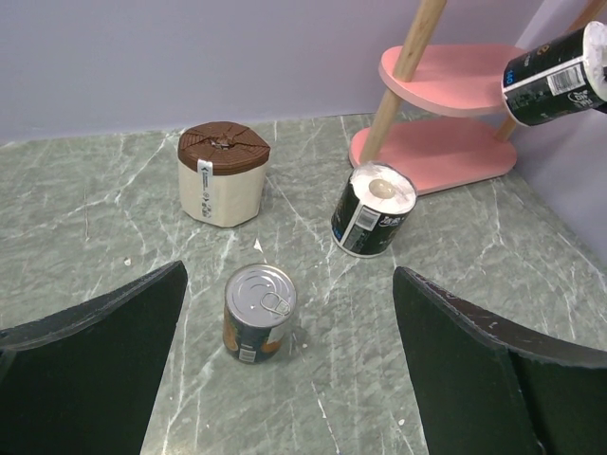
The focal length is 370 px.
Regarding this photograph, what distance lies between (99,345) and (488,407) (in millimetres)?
87

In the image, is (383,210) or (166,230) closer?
(383,210)

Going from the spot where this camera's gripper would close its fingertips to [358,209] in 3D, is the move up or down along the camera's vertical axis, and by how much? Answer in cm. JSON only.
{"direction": "up", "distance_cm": 4.6}

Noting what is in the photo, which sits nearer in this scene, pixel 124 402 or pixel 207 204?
pixel 124 402

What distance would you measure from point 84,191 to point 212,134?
0.218m

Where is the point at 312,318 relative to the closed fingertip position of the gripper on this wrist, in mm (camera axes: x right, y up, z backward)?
(20, -99, -342)

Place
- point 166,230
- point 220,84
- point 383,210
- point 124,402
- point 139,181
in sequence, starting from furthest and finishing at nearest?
point 220,84 → point 139,181 → point 166,230 → point 383,210 → point 124,402

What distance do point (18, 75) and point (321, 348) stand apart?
56.5cm

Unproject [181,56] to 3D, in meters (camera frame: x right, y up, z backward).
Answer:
(-0.192, 0.276, -0.586)

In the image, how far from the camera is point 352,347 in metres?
0.477

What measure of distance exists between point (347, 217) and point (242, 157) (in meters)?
0.167

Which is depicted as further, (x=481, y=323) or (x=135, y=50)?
(x=135, y=50)

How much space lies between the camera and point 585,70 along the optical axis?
17.33 inches

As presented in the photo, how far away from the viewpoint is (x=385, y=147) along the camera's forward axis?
0.709 meters

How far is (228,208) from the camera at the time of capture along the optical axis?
1.717 ft

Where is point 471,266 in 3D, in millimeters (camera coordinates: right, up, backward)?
(276, -60, -602)

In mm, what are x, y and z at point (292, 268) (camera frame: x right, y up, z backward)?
(-14, -56, -534)

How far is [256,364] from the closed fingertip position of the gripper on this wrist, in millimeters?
327

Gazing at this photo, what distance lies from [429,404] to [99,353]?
0.090 metres

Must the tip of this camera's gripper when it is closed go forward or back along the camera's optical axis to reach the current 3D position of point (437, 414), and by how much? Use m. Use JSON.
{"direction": "back", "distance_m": 0.050}

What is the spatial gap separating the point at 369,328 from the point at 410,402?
101 mm

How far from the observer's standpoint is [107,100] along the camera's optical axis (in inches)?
23.47

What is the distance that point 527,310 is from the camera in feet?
1.866

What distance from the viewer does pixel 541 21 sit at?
0.733 metres

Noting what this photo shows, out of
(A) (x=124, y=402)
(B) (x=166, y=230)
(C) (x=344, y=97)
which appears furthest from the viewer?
(C) (x=344, y=97)

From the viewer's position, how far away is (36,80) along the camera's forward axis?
534 mm

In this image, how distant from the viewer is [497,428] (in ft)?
0.229
